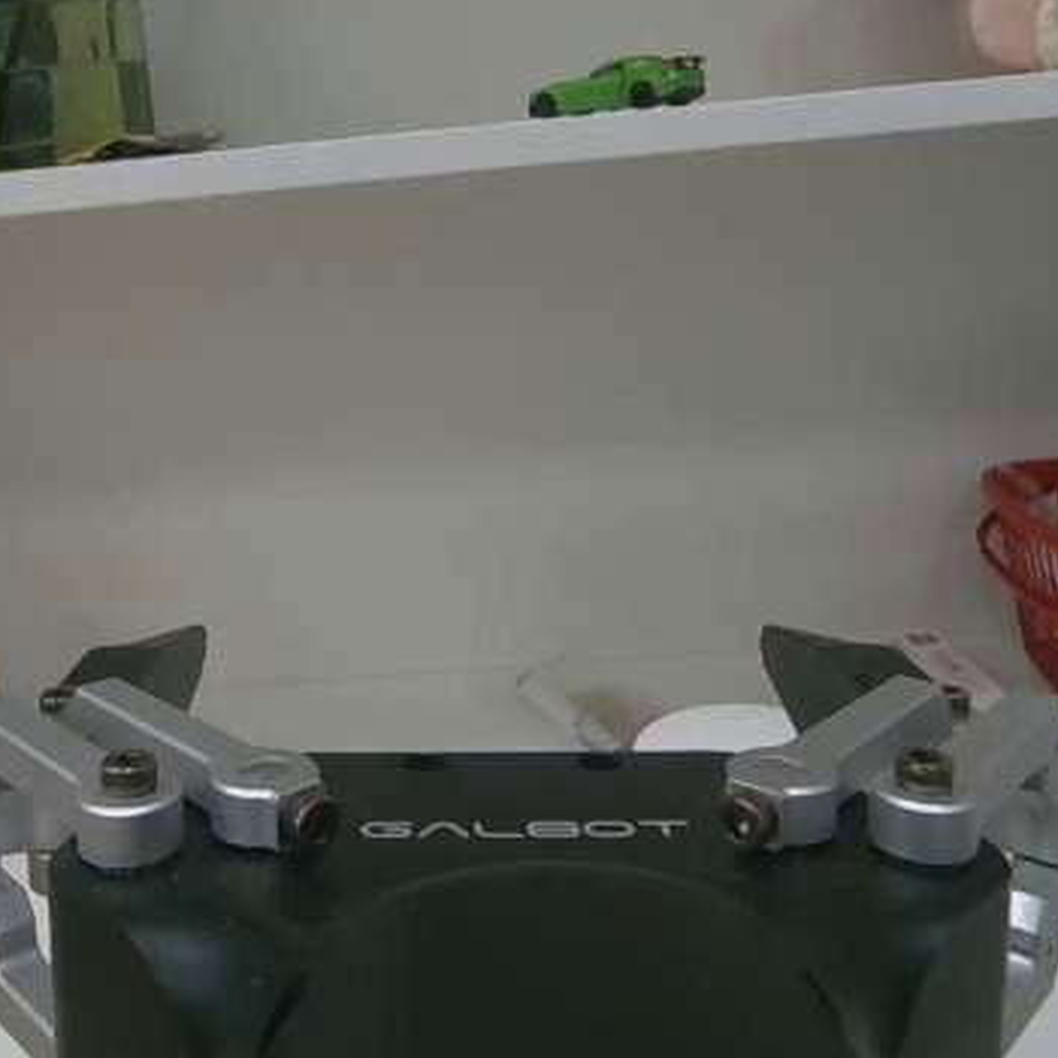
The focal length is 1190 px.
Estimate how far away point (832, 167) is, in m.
0.713
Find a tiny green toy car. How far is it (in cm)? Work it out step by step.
Pixel: (618, 86)
Edges: (531, 93), (705, 75)
Apparent size = sqrt((705 - 531)^2 + (93 - 75)^2) = 175 px
True size: about 8.0 cm
Distance from the camera = focal length * true size / apparent size = 1190 * 8.0 / 175 = 54.4 cm
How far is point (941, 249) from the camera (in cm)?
72.0
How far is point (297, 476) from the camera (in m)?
0.768
